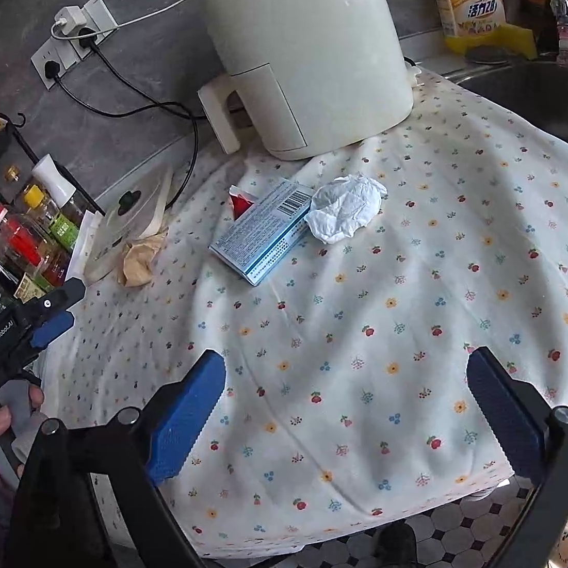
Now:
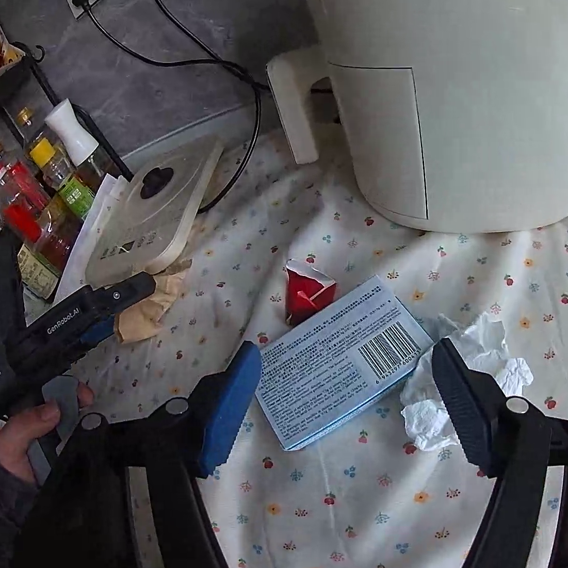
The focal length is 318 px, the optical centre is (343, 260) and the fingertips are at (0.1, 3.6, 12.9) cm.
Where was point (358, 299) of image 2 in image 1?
[273, 190]
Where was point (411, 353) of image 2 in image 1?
[306, 199]
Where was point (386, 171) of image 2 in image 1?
[275, 127]
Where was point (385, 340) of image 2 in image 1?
[291, 200]
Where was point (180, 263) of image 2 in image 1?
[160, 231]
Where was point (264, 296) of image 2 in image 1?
[219, 225]
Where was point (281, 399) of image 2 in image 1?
[237, 248]
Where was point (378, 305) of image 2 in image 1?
[284, 188]
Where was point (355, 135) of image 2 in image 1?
[254, 114]
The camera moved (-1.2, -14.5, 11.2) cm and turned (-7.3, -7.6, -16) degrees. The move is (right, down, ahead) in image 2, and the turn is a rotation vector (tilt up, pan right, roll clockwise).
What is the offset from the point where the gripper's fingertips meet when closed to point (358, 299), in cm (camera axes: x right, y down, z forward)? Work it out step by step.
In image 1: (273, 190)
Lens distortion: small
Corrected for the turn = (273, 190) rotated by (7.3, 7.6, 16) degrees = (342, 137)
Disparity in y = 137 - 299 = -162 px
Pixels from centre = 137 - 260 = -123 px
Depth = (focal length × move down - pixels from centre × move ahead) / disparity = (318 × (-14.5) - (-123) × 11.2) / (-162) = (-4611 - (-1377.6)) / (-162) = -3233.4 / (-162) = 20.0 cm
Right of the camera = (x - centre x) × depth / focal length = (358 - 343) × 20.0 / 318 = 0.9 cm
Down from the camera = (y - centre y) × depth / focal length = (299 - 260) × 20.0 / 318 = 2.5 cm
Offset = (right, down, depth) - fingertips = (0.9, 2.5, 20.0) - (0.1, 3.6, 12.9) = (0.8, -1.1, 7.1) cm
Would the fingertips close on that exact spot? no
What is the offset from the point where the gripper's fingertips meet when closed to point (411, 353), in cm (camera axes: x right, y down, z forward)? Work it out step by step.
In image 1: (306, 199)
Lens distortion: small
Corrected for the turn = (306, 199) rotated by (7.3, 7.6, 16) degrees = (372, 154)
Disparity in y = 154 - 353 = -199 px
Pixels from centre = 154 - 260 = -106 px
Depth = (focal length × move down - pixels from centre × move ahead) / disparity = (318 × (-14.5) - (-106) × 11.2) / (-199) = (-4611 - (-1187.2)) / (-199) = -3423.8 / (-199) = 17.2 cm
Right of the camera ≈ 3.8 cm
Down from the camera ≈ 5.2 cm
Offset = (right, down, depth) - fingertips = (3.8, 5.2, 17.2) - (0.1, 3.6, 12.9) = (3.7, 1.6, 4.3) cm
Would the fingertips close on that exact spot? no
